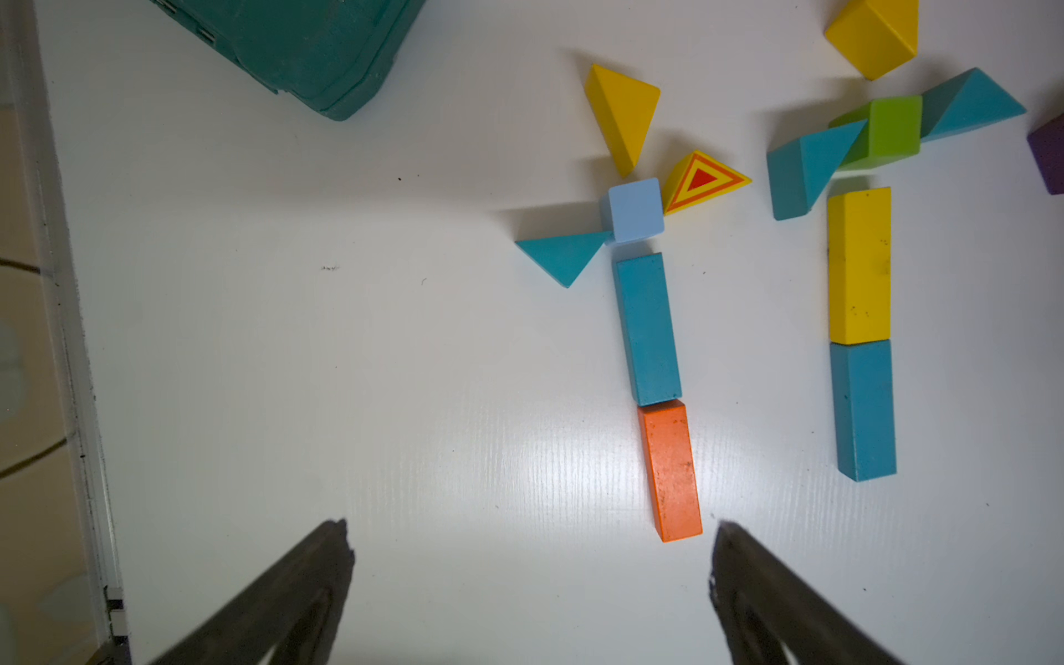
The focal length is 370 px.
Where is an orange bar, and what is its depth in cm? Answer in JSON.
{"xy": [670, 469], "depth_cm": 25.0}
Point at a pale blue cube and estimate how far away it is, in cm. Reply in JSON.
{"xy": [633, 208], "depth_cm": 21.4}
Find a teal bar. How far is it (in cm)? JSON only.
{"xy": [646, 329], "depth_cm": 23.9}
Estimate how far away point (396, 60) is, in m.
0.230
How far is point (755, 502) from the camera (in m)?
0.270
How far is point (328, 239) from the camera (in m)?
0.242
